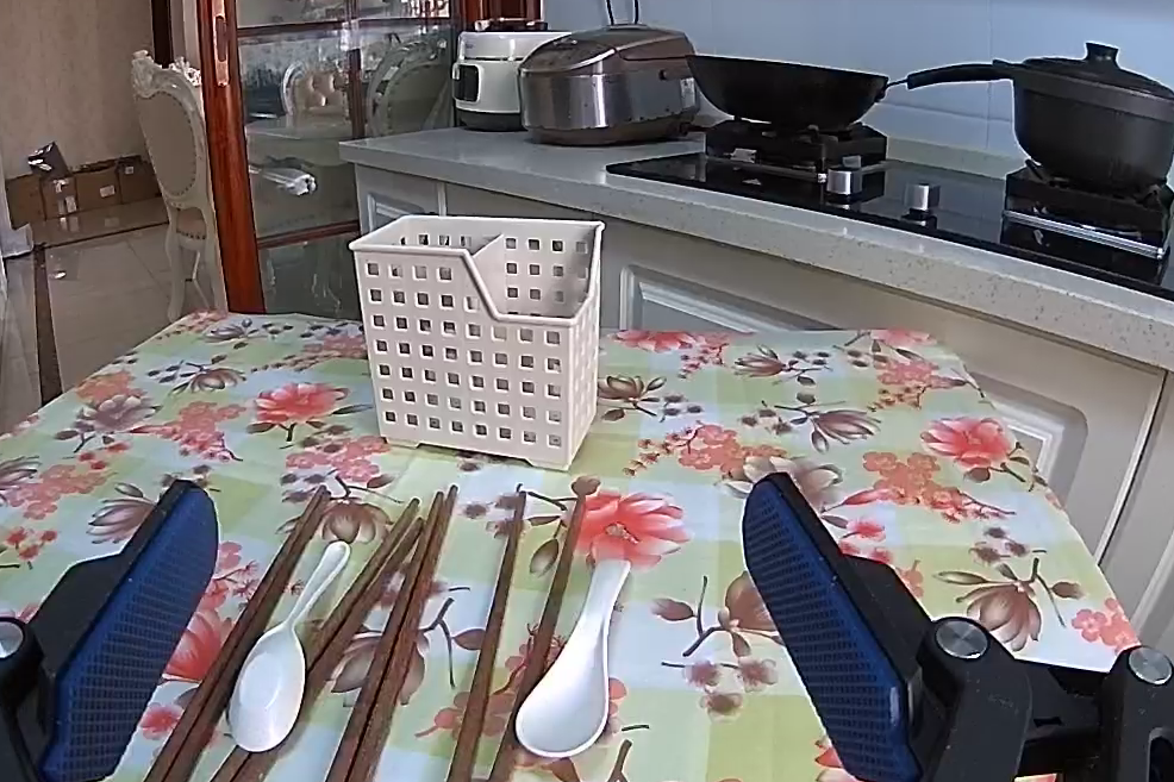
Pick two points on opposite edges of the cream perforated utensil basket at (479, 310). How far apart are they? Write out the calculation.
Real size ≈ 16.1 cm
Edge pixels: (468, 449), (477, 218)
Size in pixels = √((477 − 468)² + (449 − 218)²) = 231 px
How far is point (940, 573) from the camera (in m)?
0.330
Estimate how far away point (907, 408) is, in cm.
50.6
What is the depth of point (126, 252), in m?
4.106
